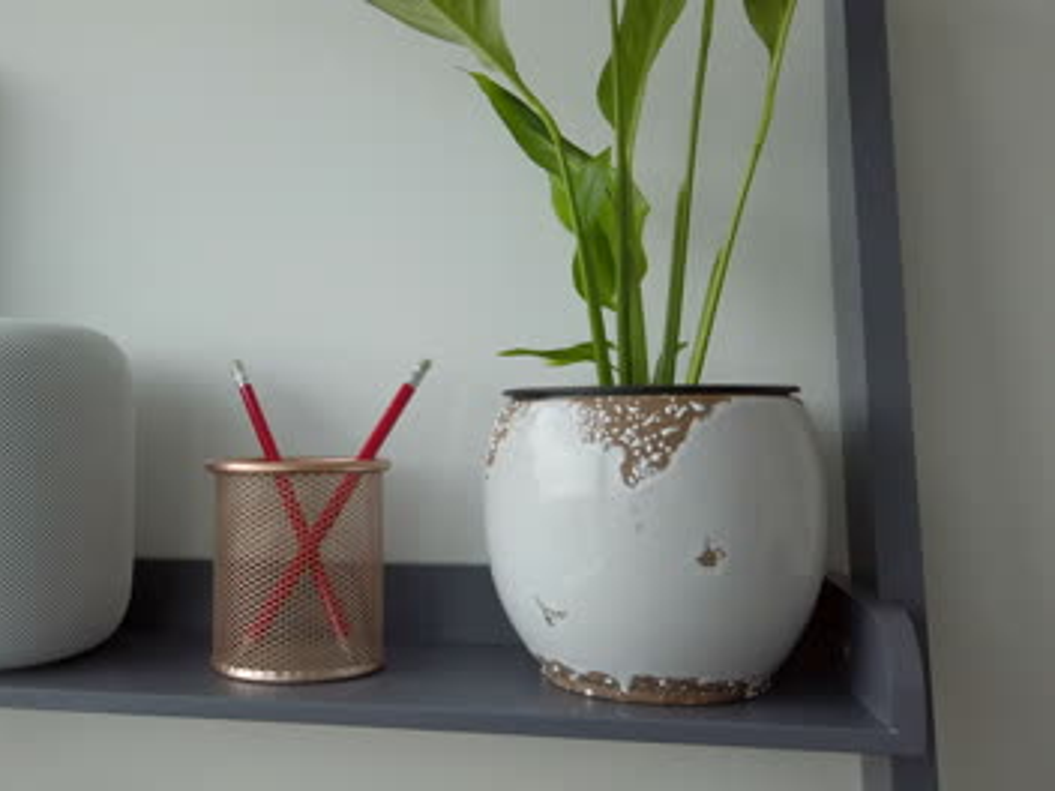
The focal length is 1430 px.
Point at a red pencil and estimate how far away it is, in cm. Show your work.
Position in the image: (334, 510)
Edge pixels: (253, 636), (427, 361)
Size in pixels = sqrt((427 - 253)^2 + (636 - 361)^2) = 325 px
Physical size: about 16.1 cm
Depth = focal length * physical size / size in pixels = 1430 * 16.1 / 325 = 70.8 cm
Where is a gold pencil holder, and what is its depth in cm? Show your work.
Position in the image: (298, 570)
Edge pixels: (295, 681), (301, 459)
Size in pixels = sqrt((301 - 295)^2 + (681 - 459)^2) = 222 px
Physical size: about 11.0 cm
Depth = focal length * physical size / size in pixels = 1430 * 11.0 / 222 = 70.9 cm
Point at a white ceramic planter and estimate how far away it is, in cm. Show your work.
Position in the image: (657, 537)
Edge pixels: (487, 486), (819, 585)
Size in pixels = sqrt((819 - 487)^2 + (585 - 486)^2) = 346 px
Physical size: about 15.1 cm
Depth = focal length * physical size / size in pixels = 1430 * 15.1 / 346 = 62.4 cm
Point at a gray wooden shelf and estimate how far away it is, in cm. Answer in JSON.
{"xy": [406, 696], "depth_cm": 66.1}
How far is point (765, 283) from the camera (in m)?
0.76
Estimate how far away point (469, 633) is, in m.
0.77
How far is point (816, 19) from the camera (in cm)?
76.4
